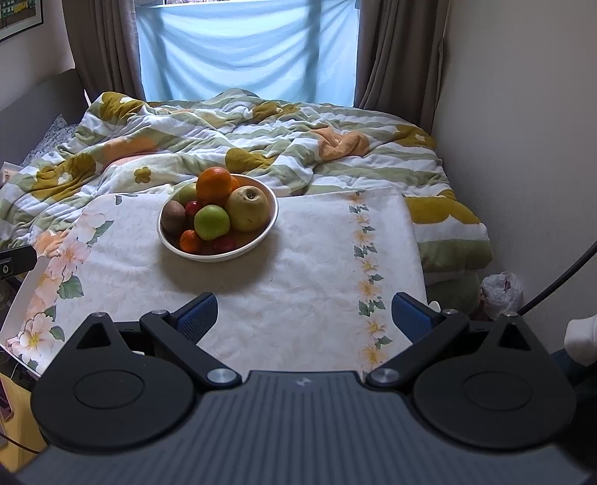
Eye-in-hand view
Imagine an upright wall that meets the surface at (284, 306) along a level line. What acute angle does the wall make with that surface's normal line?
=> 0°
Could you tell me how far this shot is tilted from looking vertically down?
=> 42°
